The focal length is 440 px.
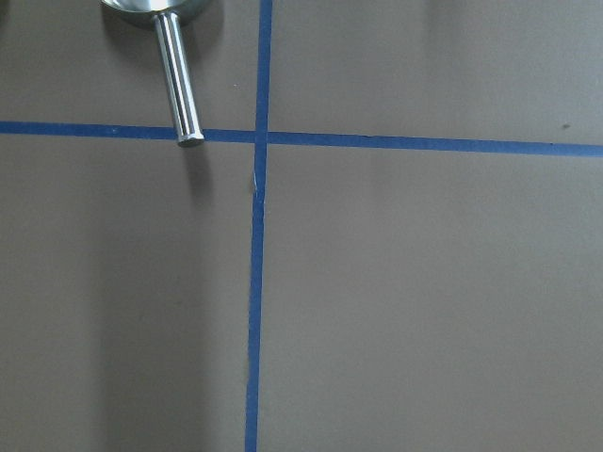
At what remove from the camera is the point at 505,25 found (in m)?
0.368

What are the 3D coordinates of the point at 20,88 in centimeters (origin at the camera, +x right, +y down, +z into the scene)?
(-22.7, -10.9, 34.9)

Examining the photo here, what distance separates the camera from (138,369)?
358 millimetres

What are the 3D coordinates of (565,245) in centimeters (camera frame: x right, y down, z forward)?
(22.6, 1.8, 37.4)

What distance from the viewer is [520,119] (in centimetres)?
37.0

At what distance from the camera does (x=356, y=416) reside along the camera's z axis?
367mm

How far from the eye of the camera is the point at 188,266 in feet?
1.177

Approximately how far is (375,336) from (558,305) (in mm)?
161

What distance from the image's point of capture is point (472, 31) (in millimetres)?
367

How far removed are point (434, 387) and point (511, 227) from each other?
151 mm

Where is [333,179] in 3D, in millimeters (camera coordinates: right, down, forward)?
(25, -38, 363)

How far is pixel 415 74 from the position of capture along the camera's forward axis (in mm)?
365

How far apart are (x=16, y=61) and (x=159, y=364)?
0.891 ft

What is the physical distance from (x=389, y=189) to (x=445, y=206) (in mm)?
50

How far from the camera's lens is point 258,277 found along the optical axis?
1.187 ft

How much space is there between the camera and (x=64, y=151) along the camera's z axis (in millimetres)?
352

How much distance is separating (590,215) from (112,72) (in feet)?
1.374

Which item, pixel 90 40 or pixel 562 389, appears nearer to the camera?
pixel 90 40

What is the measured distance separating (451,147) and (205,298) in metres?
0.242
